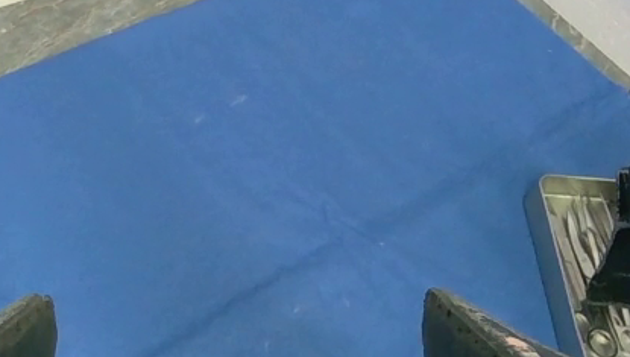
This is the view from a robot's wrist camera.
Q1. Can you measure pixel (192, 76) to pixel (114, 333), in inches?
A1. 10.1 in.

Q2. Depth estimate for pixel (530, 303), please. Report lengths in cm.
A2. 53.8 cm.

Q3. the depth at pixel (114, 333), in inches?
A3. 17.8 in.

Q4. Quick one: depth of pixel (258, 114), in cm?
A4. 59.3 cm.

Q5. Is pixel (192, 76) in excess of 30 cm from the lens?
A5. Yep.

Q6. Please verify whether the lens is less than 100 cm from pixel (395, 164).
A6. Yep.

